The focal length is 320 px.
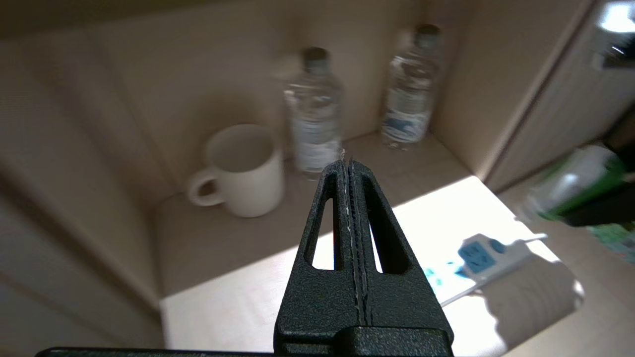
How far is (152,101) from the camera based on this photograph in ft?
1.197

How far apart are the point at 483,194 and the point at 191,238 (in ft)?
1.409

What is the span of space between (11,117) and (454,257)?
1.428 feet

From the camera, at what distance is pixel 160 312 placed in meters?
0.370

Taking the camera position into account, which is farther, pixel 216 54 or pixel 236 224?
pixel 236 224

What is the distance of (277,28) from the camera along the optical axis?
0.374 m

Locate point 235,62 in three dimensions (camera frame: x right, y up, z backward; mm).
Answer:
(-99, 146, -380)

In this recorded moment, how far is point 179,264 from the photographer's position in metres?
0.414

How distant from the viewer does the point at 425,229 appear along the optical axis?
0.447 metres

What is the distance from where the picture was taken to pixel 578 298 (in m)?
0.390

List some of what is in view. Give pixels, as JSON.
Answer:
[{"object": "white mug", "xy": [237, 170]}]

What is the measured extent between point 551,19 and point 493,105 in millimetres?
117

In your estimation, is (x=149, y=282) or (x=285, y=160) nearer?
(x=149, y=282)

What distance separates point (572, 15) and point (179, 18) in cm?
39.0

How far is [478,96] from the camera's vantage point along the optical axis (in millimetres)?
442

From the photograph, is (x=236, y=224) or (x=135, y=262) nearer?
(x=135, y=262)

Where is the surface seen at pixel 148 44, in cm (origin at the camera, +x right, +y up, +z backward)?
(-17.4, 14.3, -32.4)

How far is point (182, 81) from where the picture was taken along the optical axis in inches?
14.40
